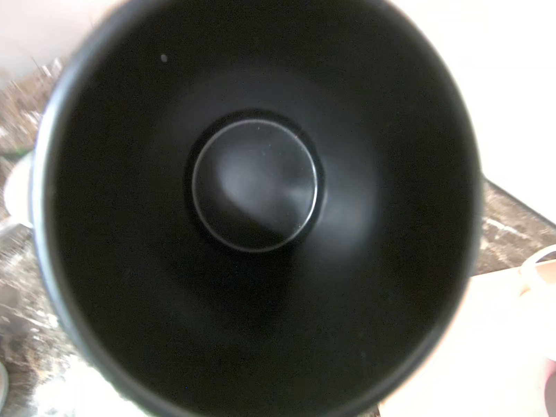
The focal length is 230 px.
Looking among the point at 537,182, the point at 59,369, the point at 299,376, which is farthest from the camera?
the point at 537,182

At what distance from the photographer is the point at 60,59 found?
1.450ft

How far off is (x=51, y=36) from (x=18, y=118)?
184 millimetres

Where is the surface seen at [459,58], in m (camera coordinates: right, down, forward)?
(0.273, -0.212, 0.358)

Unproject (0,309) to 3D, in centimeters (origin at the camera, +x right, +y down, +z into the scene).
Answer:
(-30.5, 10.4, 24.7)

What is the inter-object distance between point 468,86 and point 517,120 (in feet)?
0.277

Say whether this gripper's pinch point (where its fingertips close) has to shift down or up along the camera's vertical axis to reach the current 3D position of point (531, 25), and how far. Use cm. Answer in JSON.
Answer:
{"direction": "up", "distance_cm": 26.1}

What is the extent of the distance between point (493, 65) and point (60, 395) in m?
0.647

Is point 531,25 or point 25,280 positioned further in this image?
point 531,25

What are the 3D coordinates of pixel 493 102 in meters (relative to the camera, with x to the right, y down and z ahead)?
(0.329, -0.152, 0.365)

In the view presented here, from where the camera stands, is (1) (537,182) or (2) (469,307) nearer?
(2) (469,307)

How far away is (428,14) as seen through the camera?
1.141 ft

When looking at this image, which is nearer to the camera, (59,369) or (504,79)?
(59,369)

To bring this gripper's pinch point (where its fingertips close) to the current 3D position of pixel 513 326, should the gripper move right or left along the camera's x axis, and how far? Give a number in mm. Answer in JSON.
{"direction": "right", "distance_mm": 303}

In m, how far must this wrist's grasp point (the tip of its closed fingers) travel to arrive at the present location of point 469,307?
0.336

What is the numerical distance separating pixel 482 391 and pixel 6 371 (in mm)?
510

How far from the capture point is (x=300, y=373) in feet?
0.210

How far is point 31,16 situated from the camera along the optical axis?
0.382 m

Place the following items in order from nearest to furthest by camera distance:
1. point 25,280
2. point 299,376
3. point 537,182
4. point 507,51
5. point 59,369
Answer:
1. point 299,376
2. point 59,369
3. point 25,280
4. point 507,51
5. point 537,182

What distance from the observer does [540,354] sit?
29.6 cm

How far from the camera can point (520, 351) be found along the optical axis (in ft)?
0.966

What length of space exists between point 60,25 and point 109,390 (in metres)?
0.572

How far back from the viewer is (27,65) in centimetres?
41.2

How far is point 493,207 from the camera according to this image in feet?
1.243

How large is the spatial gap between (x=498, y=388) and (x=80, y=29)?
840 millimetres

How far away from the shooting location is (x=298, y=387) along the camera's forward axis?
0.061 metres

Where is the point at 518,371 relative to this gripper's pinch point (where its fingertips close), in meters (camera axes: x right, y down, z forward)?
(0.288, 0.131, 0.191)
